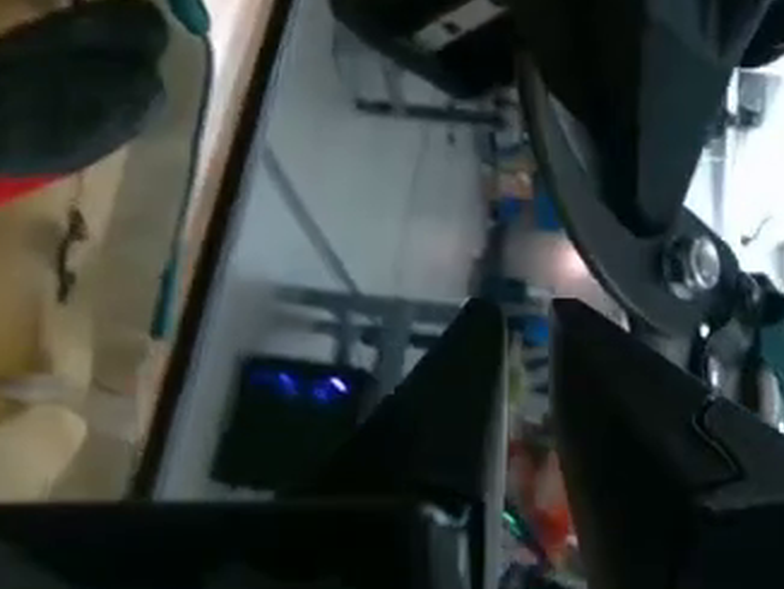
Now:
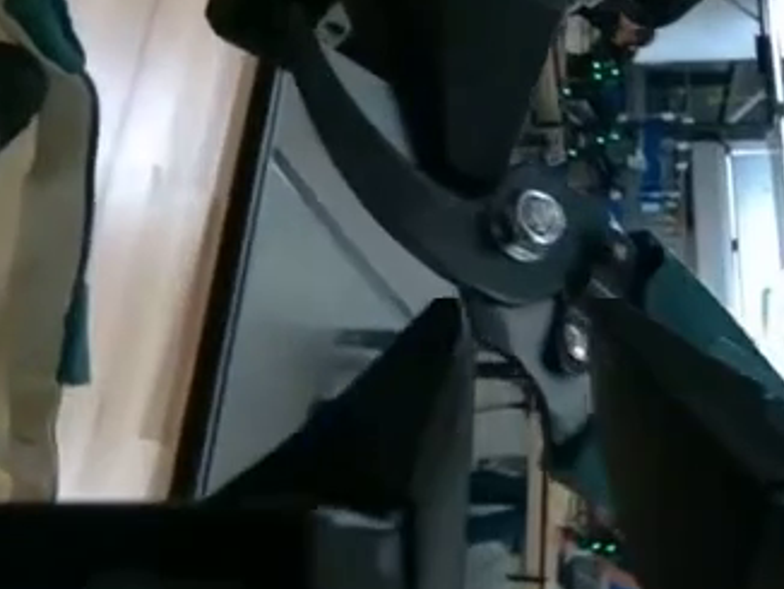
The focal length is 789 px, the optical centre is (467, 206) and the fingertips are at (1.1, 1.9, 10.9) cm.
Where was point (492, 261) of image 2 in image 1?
[658, 295]
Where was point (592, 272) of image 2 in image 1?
[732, 315]
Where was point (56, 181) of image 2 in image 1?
[167, 140]
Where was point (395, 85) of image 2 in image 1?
[591, 128]
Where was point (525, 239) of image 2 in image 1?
[691, 281]
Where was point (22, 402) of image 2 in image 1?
[107, 353]
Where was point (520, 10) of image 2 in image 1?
[694, 69]
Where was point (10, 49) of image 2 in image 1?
[142, 4]
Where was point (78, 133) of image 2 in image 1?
[192, 97]
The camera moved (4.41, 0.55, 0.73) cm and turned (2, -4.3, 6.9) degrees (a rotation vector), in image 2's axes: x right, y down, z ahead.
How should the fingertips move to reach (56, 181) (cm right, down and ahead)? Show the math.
Match in image 1: (167, 140)
Lens distortion: small
With the camera's turn undone = (167, 140) rotated by (-2, 4.3, -6.9) degrees = (229, 201)
Parallax in x = 229 - 56 = 173 px
Pixels from centre = 229 - 467 = -238 px
Depth = (focal length · move right - pixels from centre · move ahead) / parallax = (789 · 4.41 - (-238) · 0.73) / 173 = (3479.49 - (-173.74)) / 173 = 3653.23 / 173 = 21.1 cm
Right of the camera = (x - centre x) · depth / focal length = (56 - 467) · 21.1 / 789 = -11.0 cm
Down from the camera = (y - centre y) · depth / focal length = (181 - 206) · 21.1 / 789 = -0.7 cm
From the fingertips = (right, down, depth) - fingertips = (-11.0, -0.7, 21.1) - (1.1, 1.9, 10.9) = (-12.1, -2.6, 10.2) cm
If I closed now, would that point be between the fingertips? no
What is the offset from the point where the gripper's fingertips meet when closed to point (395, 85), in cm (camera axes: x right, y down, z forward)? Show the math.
Match in image 1: (591, 128)
Lens distortion: small
With the camera's turn undone = (591, 128) rotated by (-2, 4.3, -6.9) degrees = (643, 137)
Parallax in x = 643 - 395 = 248 px
Pixels from centre = 643 - 467 = 176 px
Depth = (focal length · move right - pixels from centre · move ahead) / parallax = (789 · 4.41 - 176 · 0.73) / 248 = (3479.49 - 128.48) / 248 = 3351.01 / 248 = 13.5 cm
Right of the camera = (x - centre x) · depth / focal length = (395 - 467) · 13.5 / 789 = -1.2 cm
Down from the camera = (y - centre y) · depth / focal length = (85 - 206) · 13.5 / 789 = -2.1 cm
From the fingertips = (right, down, depth) - fingertips = (-1.2, -2.1, 13.5) - (1.1, 1.9, 10.9) = (-2.3, -4.0, 2.6) cm
If I closed now, would that point be between the fingertips? no
